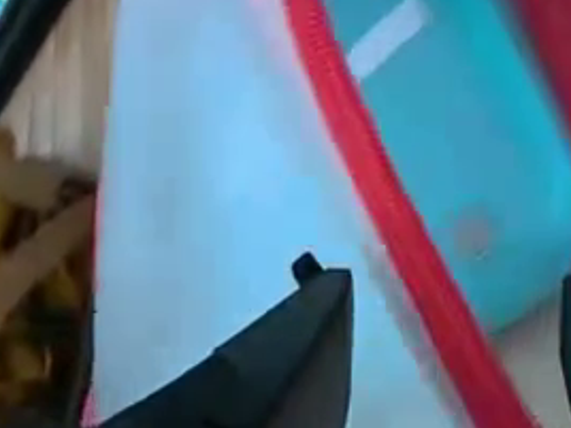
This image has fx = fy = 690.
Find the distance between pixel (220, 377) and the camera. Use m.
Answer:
0.071m
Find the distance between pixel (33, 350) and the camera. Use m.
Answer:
0.321m
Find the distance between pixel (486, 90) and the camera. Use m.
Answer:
0.178m
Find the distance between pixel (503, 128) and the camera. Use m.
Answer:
0.172m
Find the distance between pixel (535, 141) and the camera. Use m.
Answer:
0.166m
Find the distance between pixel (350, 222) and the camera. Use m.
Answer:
0.215m
